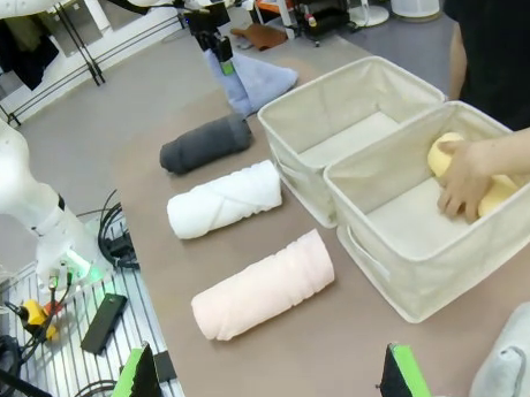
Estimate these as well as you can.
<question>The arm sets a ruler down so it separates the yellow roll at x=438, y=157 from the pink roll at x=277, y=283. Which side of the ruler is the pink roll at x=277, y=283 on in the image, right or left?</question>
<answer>Left.</answer>
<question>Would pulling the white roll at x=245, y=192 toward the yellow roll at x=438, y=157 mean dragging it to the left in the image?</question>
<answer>No.</answer>
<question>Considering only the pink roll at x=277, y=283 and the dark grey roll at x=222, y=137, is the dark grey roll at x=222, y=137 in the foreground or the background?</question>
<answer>The background.</answer>
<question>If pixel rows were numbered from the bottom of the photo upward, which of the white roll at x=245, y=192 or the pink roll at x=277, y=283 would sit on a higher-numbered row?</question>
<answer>The white roll.</answer>
